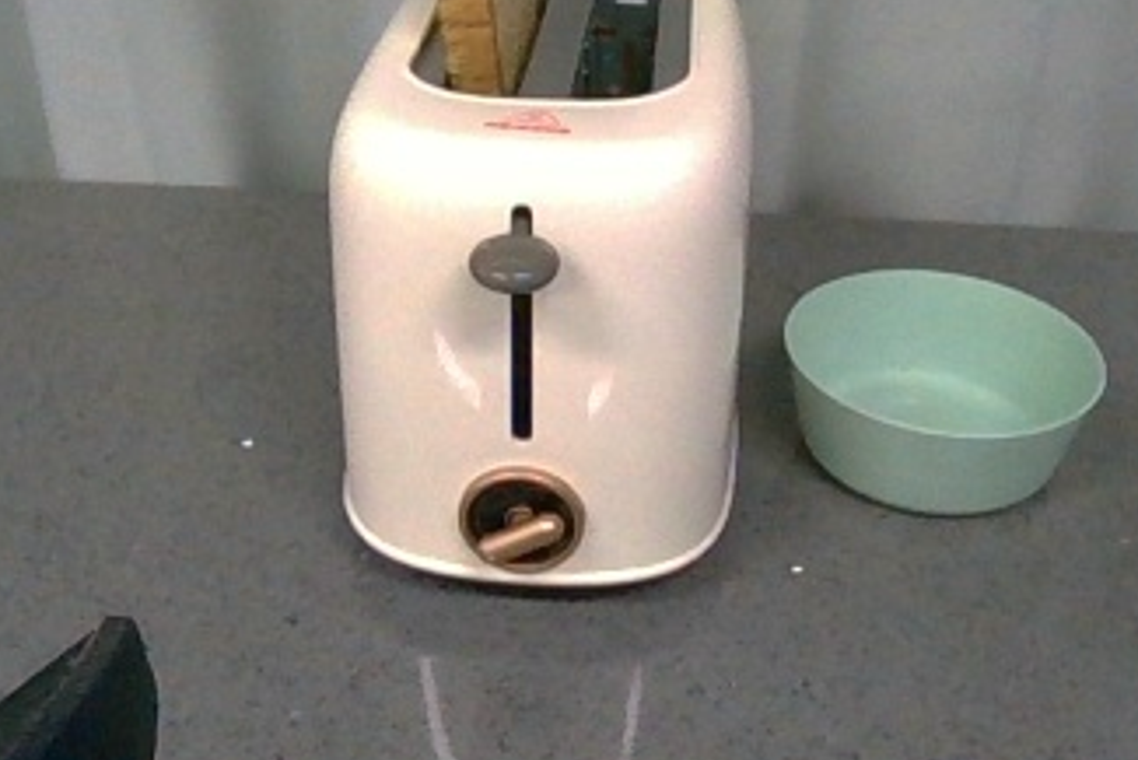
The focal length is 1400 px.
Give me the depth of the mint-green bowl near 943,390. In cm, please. 58.4
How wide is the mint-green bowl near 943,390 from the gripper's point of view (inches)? 4.5
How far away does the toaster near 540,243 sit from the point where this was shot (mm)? 382
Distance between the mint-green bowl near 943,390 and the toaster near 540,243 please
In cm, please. 26.3
